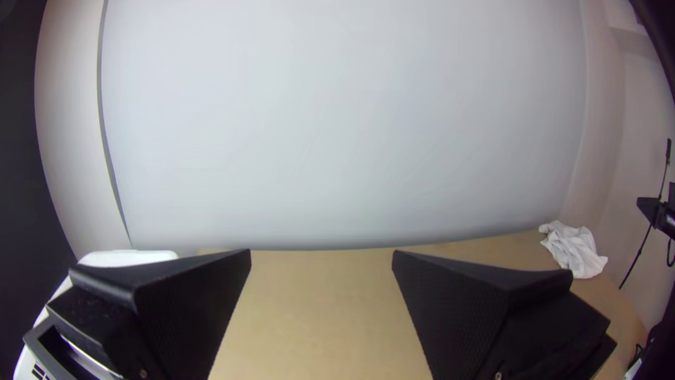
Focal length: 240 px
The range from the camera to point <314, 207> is 631mm.
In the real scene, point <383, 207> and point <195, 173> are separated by 515mm, point to point.
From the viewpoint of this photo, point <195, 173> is 580mm away.
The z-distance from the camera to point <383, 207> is 645mm.
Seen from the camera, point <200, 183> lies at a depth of 591mm.
